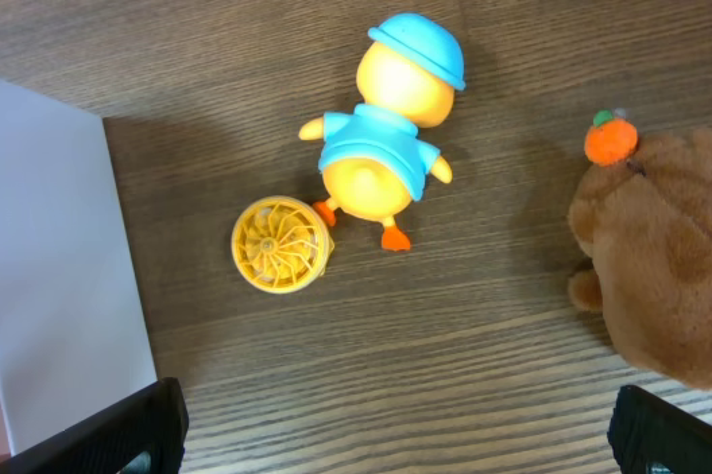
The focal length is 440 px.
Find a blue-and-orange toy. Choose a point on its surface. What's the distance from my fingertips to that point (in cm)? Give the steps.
Where the fingertips would meet: at (405, 401), depth ≈ 9.5 cm
Blue-and-orange toy: at (378, 160), depth ≈ 20.0 cm
Forward = object depth − fingertip depth = 20.0 − 9.5 = 10.5 cm
Right of the fingertips ≈ -1.2 cm
Down from the fingertips ≈ -7.1 cm
Straight-line distance = √(forward² + right² + down²) = √(10.5² + (-1.2)² + (-7.1)²) = 12.7 cm
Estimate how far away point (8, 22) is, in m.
0.263
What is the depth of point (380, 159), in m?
0.200
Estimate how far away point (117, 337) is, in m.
0.230
